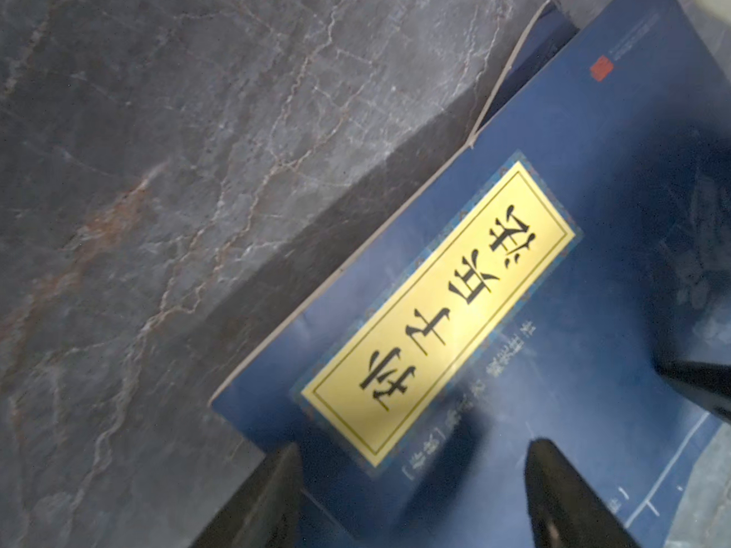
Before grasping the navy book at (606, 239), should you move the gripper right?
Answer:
yep
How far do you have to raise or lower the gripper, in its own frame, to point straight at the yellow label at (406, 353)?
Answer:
up by 1.4 centimetres
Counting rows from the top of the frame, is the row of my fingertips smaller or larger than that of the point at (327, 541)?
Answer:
smaller
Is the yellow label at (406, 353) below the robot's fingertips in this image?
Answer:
nope
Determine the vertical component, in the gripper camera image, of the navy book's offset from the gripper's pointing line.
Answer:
up by 3.5 centimetres
